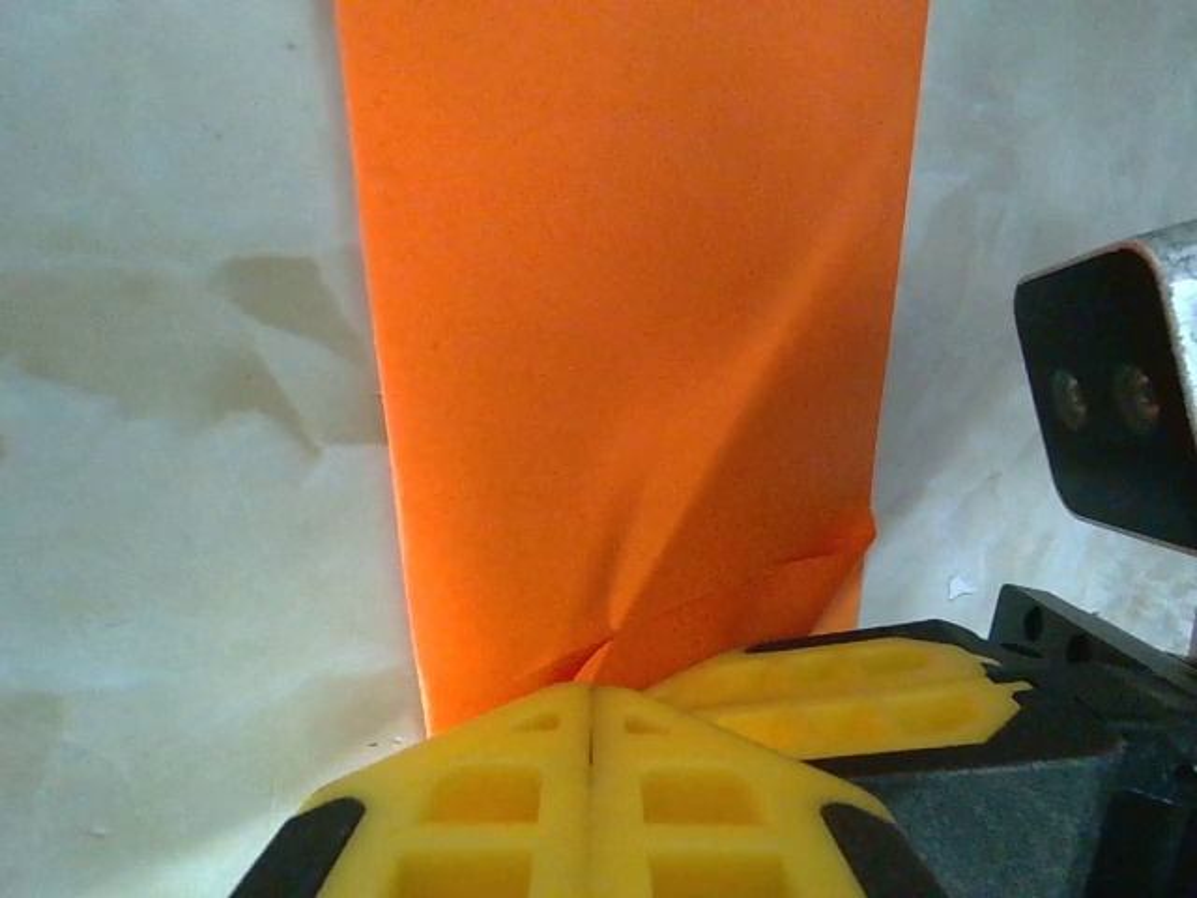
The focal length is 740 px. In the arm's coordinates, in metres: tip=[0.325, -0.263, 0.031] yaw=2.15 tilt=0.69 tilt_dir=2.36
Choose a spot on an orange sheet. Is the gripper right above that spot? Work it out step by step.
Orange sheet: pixel (633, 201)
Going straight down, the gripper lands at: (530, 672)
Error right in the picture ≈ 0.016 m
Error up in the picture ≈ 0.063 m
Picture right, in the arm's axes = (cos(yaw), sin(yaw)) = (cos(2.15), sin(2.15)) = (-0.547, 0.837)
Picture up, in the arm's axes = (-sin(yaw), cos(yaw)) = (-0.837, -0.547)
Move = error right × picture right + error up × picture up = 0.016 × (-0.547, 0.837) + 0.063 × (-0.837, -0.547) = (-0.061, -0.021) m
New position = tip + move = (0.325, -0.263) + (-0.061, -0.021) = (0.264, -0.284) m
Distance to move = √((-0.061)² + (-0.021)²) = 0.065 m
Lined up (within 0.02 m)? 0.065 ≥ 0.02, so no
